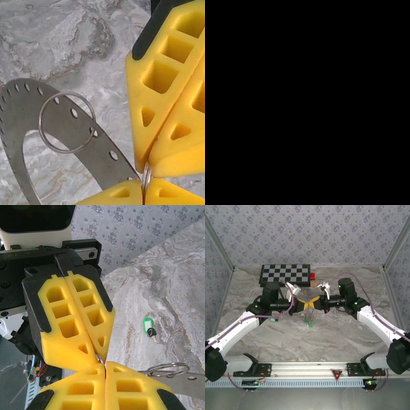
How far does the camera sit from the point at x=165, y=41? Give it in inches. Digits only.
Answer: 4.0
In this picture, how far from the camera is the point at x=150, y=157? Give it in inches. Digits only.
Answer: 3.6
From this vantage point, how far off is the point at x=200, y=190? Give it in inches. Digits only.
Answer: 17.1
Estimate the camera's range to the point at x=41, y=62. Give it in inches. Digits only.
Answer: 17.3
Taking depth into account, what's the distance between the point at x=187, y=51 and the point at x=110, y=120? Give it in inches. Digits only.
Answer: 13.3
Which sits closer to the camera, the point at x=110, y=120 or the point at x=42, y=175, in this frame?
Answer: point at x=42, y=175
